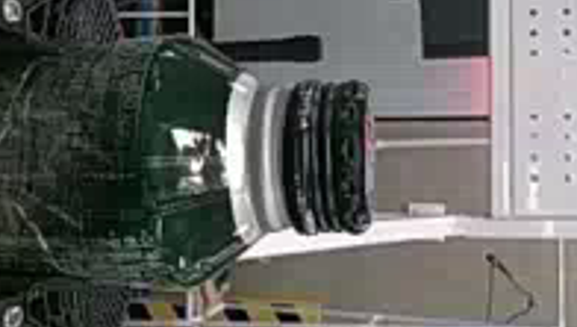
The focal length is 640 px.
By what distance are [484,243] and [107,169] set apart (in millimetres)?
2072

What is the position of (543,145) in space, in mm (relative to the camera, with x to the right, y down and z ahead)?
(197, -14, 477)

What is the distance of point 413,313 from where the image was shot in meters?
2.123

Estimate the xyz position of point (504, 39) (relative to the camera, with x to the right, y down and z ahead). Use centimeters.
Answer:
(16.9, -9.6, 48.3)

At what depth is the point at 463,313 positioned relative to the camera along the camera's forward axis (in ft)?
6.823

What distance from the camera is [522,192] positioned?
481mm

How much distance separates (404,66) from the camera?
217.8 centimetres

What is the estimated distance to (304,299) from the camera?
7.292 ft

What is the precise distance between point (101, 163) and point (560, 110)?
424 mm

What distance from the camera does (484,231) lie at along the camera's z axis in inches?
19.20

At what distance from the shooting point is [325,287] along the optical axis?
2203 millimetres

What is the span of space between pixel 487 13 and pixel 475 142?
1.795 ft

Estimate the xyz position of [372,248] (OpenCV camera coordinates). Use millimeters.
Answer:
(290, 289, 2157)

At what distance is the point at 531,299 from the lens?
6.584 feet

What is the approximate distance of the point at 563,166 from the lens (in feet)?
1.555
